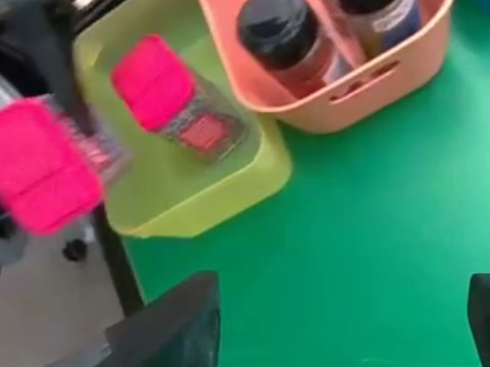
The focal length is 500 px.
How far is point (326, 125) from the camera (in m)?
0.345
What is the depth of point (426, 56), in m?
0.305
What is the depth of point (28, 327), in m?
1.531
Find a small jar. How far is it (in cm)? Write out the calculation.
Position in the image: (283, 36)
Edges: (258, 61), (319, 21)
Apparent size = sqrt((319 - 258)**2 + (61 - 21)**2) = 73 px
True size ~ 4.0 cm
Depth = focal length * true size / apparent size = 500 * 4.0 / 73 = 27.4 cm
